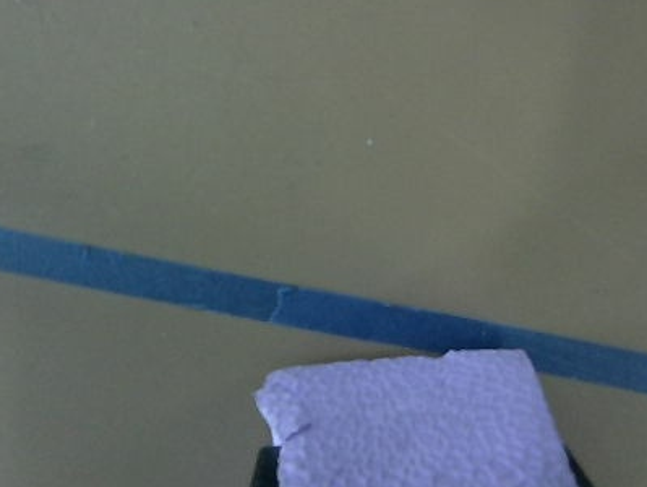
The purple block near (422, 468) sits 0.138 metres from the camera.
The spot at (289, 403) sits 0.154 metres from the camera.
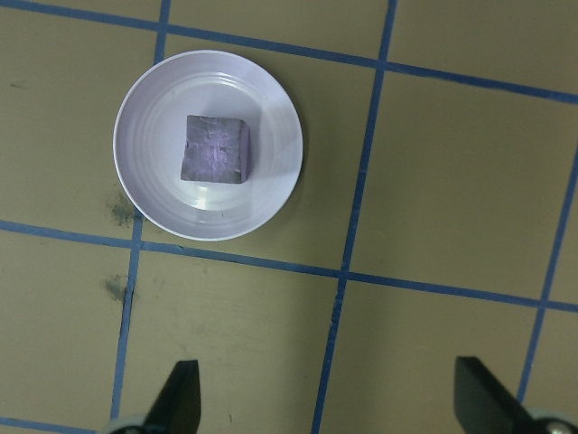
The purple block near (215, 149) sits 0.404 metres from the camera.
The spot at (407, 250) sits 0.486 metres from the camera.
